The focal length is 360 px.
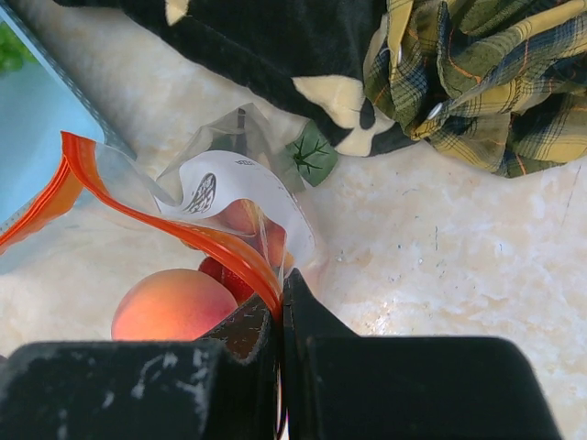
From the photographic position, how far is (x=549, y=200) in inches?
14.47

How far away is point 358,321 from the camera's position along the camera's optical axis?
36.7 cm

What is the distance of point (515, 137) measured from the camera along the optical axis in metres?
0.338

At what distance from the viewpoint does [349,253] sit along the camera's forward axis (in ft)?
1.219

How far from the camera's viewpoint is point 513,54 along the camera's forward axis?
0.223m

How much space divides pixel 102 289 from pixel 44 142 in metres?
0.173

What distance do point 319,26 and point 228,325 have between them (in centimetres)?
25.4

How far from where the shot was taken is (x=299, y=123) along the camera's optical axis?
0.379 metres

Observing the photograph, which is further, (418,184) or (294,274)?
(418,184)

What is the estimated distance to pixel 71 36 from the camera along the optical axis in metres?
0.397

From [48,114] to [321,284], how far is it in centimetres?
35.0

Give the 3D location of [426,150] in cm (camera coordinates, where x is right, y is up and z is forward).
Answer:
(13.9, 7.6, 37.5)

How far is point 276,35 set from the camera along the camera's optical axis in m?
0.284

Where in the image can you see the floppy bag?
[229,183]

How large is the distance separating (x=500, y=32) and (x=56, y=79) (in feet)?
1.138

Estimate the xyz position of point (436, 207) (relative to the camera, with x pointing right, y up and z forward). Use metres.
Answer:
(0.148, 0.016, 0.371)

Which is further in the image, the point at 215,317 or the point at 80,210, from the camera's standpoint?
the point at 80,210
